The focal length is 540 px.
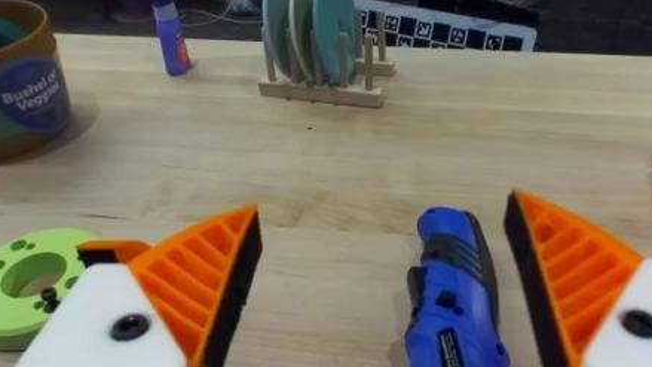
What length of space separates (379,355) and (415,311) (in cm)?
3.7

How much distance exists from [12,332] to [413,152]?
1.063ft

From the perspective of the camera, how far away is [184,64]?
0.619m

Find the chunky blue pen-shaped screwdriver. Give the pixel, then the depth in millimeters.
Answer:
(455, 317), 296 millimeters

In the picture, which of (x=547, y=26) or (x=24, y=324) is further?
(x=547, y=26)

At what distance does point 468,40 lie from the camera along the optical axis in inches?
61.88

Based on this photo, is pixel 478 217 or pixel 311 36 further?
pixel 311 36

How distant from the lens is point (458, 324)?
290 mm

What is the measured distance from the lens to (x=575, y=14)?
2.694 m

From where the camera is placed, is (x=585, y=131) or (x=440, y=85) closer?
(x=585, y=131)

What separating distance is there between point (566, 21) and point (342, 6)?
2510 mm

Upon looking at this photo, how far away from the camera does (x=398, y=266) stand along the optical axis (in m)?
0.381

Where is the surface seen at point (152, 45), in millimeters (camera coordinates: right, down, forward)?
(-209, -168, 675)

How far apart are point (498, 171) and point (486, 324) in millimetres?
194

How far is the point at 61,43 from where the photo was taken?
27.01 inches

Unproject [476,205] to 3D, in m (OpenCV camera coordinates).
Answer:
(0.120, 0.018, 0.426)

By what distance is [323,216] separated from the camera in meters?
0.425

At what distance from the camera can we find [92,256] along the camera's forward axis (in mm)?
290
